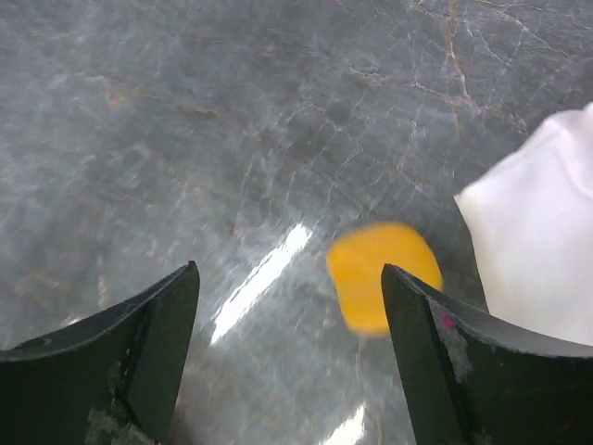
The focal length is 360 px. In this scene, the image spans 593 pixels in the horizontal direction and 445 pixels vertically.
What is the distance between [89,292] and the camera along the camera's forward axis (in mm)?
310

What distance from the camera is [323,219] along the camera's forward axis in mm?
253

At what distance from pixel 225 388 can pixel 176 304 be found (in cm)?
17.1

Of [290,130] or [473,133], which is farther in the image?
[290,130]

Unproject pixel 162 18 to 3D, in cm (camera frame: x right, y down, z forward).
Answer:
(-11.6, -17.9, 31.3)

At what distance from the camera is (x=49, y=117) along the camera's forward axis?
0.344 meters

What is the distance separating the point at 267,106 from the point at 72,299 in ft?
0.777

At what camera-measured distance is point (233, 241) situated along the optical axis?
27.2 centimetres

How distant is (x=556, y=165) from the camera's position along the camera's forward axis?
171 millimetres

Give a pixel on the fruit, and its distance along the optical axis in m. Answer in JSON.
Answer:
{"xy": [371, 269], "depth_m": 0.202}

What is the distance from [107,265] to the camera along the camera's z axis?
30.6 cm

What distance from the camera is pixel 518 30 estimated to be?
0.226 m

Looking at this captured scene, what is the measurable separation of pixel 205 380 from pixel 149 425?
0.183 meters

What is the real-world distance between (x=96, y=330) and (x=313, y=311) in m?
0.180

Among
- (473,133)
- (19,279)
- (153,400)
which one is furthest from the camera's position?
(19,279)

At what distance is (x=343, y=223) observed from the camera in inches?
9.77

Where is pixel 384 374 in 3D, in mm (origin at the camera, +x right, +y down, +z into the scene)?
(57, 97, 231)

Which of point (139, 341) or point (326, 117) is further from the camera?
point (326, 117)
